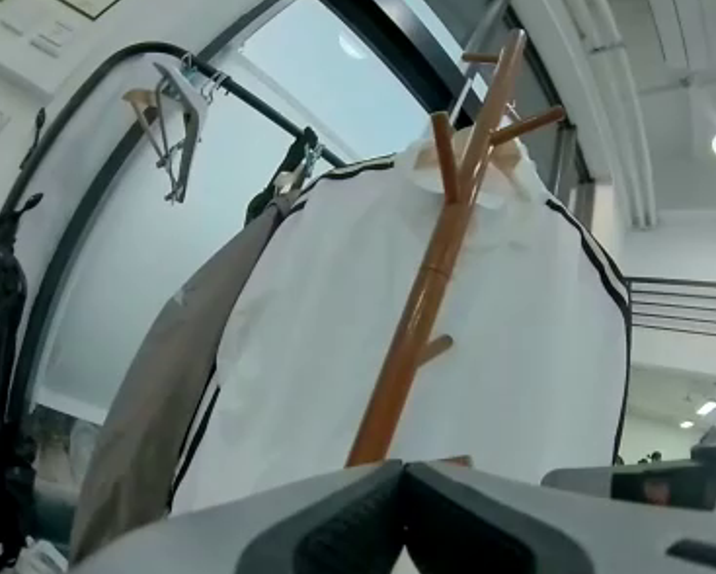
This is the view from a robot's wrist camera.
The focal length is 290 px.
Give me the range from the camera to the point at 159,120.
[A] 8.4 in [B] 11.9 in [C] 16.7 in
Answer:
[C]
Using depth, how far is the point at 159,120 from the point at 480,246?
[A] 21.2 in [B] 12.6 in
Answer:
[A]
How far is the point at 582,325 from where the picture was taken?
[A] 25.4 in [B] 10.1 in [C] 16.0 in
Answer:
[B]
